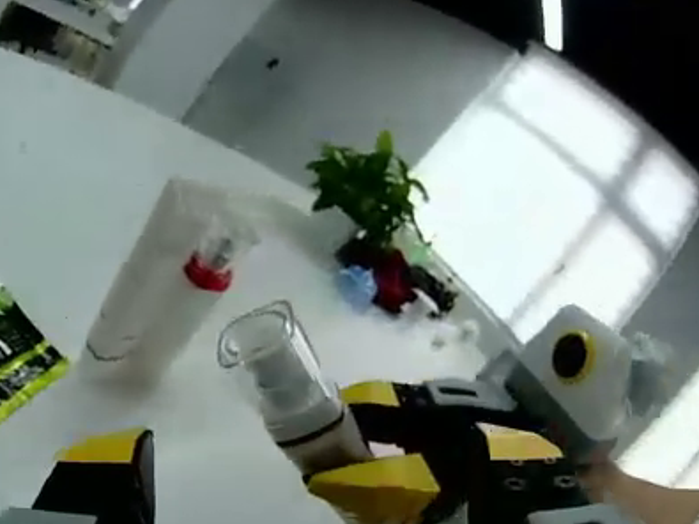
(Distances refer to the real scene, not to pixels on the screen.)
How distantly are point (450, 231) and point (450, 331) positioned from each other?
947 millimetres

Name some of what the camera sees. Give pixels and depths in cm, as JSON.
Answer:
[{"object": "green potted plant", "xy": [370, 192], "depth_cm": 103.6}]

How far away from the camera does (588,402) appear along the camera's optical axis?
149mm

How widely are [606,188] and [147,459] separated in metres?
2.574

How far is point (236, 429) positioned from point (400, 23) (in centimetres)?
308.4

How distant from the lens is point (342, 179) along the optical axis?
1022 millimetres

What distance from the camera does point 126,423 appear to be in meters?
0.235

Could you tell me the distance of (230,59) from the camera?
305.7cm

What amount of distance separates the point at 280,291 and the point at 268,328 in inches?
21.43

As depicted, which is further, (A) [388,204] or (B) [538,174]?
(B) [538,174]

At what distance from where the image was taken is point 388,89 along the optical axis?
253.9 centimetres

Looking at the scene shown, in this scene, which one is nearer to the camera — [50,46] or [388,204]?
[388,204]

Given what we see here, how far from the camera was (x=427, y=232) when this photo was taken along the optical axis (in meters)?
2.373

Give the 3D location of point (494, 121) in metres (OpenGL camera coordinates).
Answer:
(0.991, 0.931, -2.255)

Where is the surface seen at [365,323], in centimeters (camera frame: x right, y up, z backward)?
(3.8, -13.9, -85.3)

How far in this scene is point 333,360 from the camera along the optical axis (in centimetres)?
59.3

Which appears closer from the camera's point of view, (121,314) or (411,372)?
(121,314)

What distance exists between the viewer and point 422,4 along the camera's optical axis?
2.508 metres
